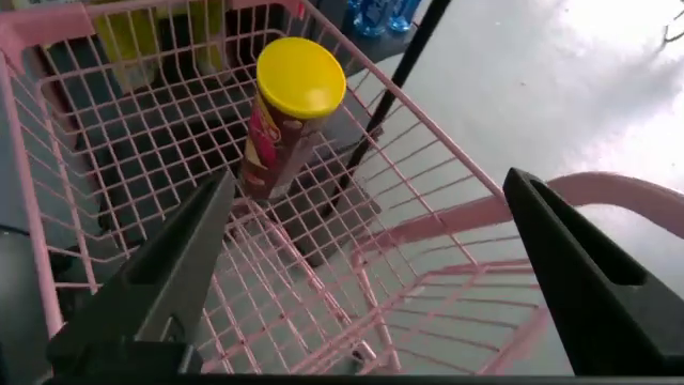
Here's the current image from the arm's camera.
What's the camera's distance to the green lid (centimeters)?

I can't find the green lid in this picture.

